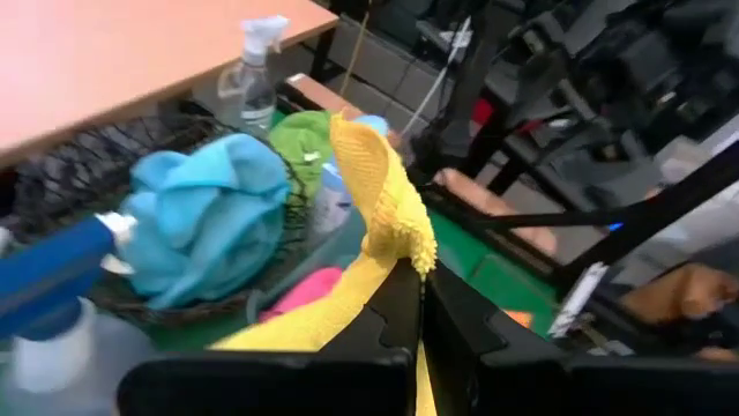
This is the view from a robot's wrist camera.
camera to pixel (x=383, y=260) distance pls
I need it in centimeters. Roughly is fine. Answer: 11 centimeters.
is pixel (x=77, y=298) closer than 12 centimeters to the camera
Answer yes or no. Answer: No.
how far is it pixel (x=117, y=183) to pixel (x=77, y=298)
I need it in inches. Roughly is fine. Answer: Roughly 14 inches in a straight line.
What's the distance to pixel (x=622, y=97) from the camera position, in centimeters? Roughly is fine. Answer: Its depth is about 38 centimeters.
